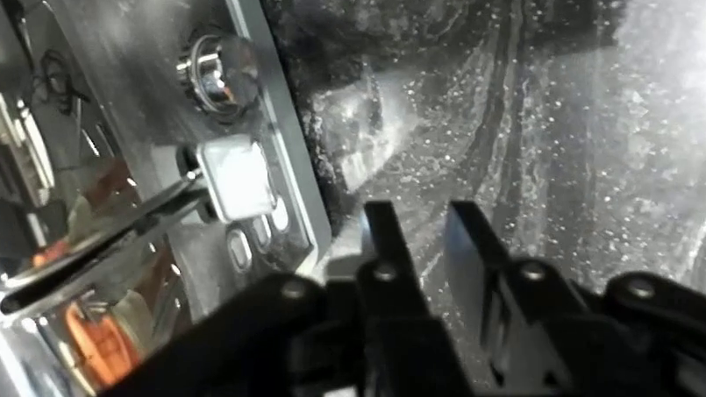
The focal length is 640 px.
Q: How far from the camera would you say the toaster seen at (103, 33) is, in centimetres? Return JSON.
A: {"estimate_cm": 20.7}
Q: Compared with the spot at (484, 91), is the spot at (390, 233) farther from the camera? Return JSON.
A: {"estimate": false}
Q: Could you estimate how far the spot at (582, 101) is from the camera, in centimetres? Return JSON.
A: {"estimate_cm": 25.8}
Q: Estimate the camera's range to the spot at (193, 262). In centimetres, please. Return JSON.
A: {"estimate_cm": 22.8}
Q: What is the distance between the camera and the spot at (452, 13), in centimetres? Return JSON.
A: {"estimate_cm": 25.9}
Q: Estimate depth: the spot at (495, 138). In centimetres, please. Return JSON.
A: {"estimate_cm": 27.5}
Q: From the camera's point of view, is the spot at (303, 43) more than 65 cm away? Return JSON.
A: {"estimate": false}
